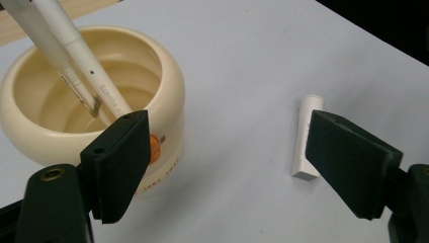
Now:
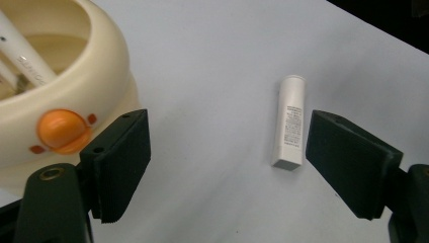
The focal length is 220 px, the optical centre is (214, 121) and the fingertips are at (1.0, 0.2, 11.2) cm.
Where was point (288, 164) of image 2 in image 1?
[307, 176]
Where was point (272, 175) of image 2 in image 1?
[292, 184]
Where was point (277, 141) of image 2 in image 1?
[297, 154]
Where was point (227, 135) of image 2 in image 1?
[252, 147]
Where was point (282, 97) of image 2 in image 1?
[302, 115]
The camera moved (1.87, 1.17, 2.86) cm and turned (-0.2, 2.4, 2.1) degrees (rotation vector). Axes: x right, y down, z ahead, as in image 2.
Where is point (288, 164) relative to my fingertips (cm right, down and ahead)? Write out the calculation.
In image 1: (307, 176)
Lens distortion: small
Corrected for the turn = (307, 176) rotated by (0.2, -2.4, -2.1) degrees = (298, 171)
Shift in x = 298 - 288 = 10 px
Pixels from centre = 298 - 214 = 84 px
Depth = (focal length * move right - pixels from centre * move ahead) / shift = (220 * 1.87 - 84 * 2.86) / 10 = (411.4 - 240.24) / 10 = 171.16 / 10 = 17.1 cm
Right of the camera = (x - centre x) * depth / focal length = (288 - 214) * 17.1 / 220 = 5.8 cm
Down from the camera = (y - centre y) * depth / focal length = (164 - 121) * 17.1 / 220 = 3.3 cm
From the fingertips = (right, down, depth) - fingertips = (5.8, 3.3, 17.1) - (1.0, 0.2, 11.2) = (4.8, 3.1, 5.9) cm
Between the fingers? no
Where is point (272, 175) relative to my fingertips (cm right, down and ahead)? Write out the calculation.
In image 1: (292, 184)
Lens distortion: small
Corrected for the turn = (292, 184) rotated by (0.2, -2.4, -2.1) degrees = (284, 180)
Shift in x = 284 - 272 = 12 px
Pixels from centre = 284 - 214 = 70 px
Depth = (focal length * move right - pixels from centre * move ahead) / shift = (220 * 1.87 - 70 * 2.86) / 12 = (411.4 - 200.2) / 12 = 211.2 / 12 = 17.6 cm
Right of the camera = (x - centre x) * depth / focal length = (272 - 214) * 17.6 / 220 = 4.6 cm
Down from the camera = (y - centre y) * depth / focal length = (175 - 121) * 17.6 / 220 = 4.3 cm
From the fingertips = (right, down, depth) - fingertips = (4.6, 4.3, 17.6) - (1.0, 0.2, 11.2) = (3.6, 4.1, 6.4) cm
Between the fingers? no
